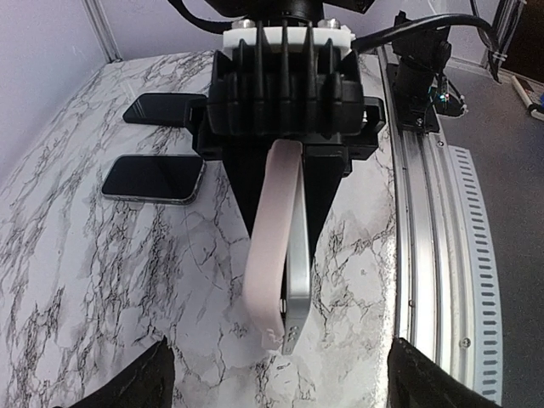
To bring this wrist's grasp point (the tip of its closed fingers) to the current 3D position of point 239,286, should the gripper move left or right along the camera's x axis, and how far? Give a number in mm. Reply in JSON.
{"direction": "left", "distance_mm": 39}

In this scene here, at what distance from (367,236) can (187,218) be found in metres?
0.206

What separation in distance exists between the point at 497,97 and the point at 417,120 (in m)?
0.269

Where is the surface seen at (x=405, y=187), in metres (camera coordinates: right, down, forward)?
(0.159, -0.028, 0.334)

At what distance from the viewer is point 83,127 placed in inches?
18.28

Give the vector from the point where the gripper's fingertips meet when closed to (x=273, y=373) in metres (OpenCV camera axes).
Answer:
(-0.005, 0.094, 0.137)

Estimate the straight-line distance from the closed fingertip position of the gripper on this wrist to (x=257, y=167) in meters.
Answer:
0.081

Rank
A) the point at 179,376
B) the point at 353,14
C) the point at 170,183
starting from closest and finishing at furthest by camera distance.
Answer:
the point at 179,376 → the point at 170,183 → the point at 353,14

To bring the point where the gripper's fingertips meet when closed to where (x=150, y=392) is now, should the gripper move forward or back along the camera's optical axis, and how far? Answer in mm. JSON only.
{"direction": "back", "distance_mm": 20}

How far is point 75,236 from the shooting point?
325mm

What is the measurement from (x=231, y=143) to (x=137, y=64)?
0.654 metres

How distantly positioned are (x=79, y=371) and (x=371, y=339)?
1.019ft

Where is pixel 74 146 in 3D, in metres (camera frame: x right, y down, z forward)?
(-0.378, -0.118, 0.434)

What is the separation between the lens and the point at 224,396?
0.220 m

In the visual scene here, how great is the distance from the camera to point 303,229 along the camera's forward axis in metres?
0.095

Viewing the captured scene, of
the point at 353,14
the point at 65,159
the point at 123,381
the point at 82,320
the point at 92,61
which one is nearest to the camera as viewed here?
the point at 123,381

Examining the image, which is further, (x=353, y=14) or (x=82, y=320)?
(x=353, y=14)

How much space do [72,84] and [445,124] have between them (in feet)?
2.769

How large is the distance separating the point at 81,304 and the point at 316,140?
324mm

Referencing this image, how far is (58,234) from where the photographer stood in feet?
1.084

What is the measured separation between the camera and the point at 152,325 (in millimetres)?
260

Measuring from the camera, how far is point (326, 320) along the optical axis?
254 mm

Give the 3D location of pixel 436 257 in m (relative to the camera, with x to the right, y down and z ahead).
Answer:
(0.175, 0.052, 0.280)

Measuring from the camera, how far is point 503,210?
11.91 inches

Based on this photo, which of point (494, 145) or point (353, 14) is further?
point (353, 14)

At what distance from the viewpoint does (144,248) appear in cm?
30.9

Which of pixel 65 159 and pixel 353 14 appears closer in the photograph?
pixel 65 159
